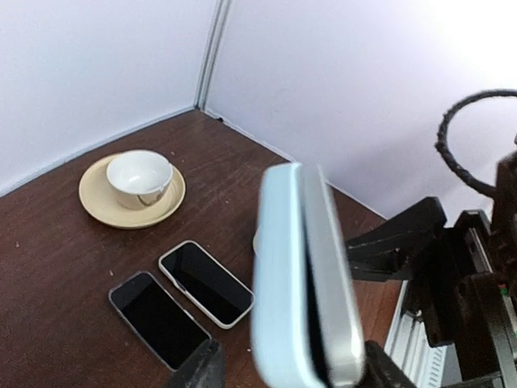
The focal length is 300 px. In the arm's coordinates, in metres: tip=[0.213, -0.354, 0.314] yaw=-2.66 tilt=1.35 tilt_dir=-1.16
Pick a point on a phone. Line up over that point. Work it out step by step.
Phone: pixel (196, 274)
Where the gripper would land: (290, 356)
Gap right in the picture ≈ -0.055 m
Gap up in the picture ≈ 0.230 m
Picture right, in the arm's axes = (cos(yaw), sin(yaw)) = (cos(-2.66), sin(-2.66)) = (-0.886, -0.463)
Picture up, in the arm's axes = (-sin(yaw), cos(yaw)) = (0.463, -0.886)
Move = gap right × picture right + gap up × picture up = -0.055 × (-0.886, -0.463) + 0.230 × (0.463, -0.886) = (0.155, -0.178) m
New position = tip + move = (0.213, -0.354) + (0.155, -0.178) = (0.368, -0.532) m
Length of the move = √(0.155² + (-0.178)²) = 0.236 m
Lined up before the move (within 0.02 m)? 0.236 ≥ 0.02, so no
